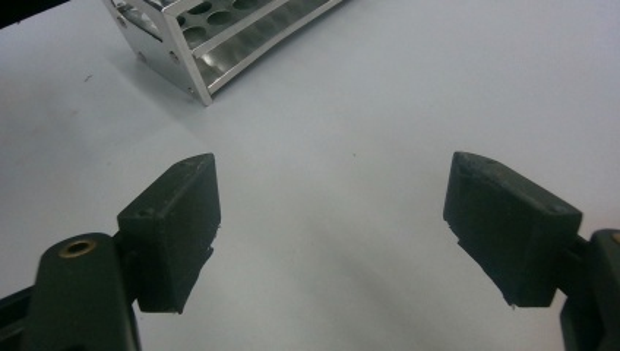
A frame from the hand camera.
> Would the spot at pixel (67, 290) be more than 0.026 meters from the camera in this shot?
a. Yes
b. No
a
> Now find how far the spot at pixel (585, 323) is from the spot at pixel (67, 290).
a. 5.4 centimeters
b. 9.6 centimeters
b
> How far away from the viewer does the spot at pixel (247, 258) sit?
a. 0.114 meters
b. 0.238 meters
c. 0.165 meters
c
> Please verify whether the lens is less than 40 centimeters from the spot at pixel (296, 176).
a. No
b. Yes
b
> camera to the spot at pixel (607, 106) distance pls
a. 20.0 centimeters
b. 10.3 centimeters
a
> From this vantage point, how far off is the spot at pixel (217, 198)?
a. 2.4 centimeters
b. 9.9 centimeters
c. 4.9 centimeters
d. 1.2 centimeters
b
